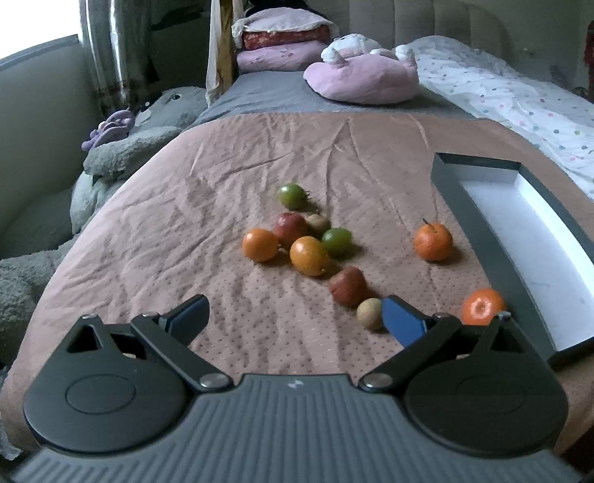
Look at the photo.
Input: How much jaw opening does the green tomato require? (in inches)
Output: 1.5 in
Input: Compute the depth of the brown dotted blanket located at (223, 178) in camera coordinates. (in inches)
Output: 15.1 in
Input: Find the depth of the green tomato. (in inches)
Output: 12.7 in
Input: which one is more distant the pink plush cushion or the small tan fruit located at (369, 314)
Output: The pink plush cushion
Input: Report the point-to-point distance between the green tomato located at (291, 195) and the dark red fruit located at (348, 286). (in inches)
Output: 5.8 in
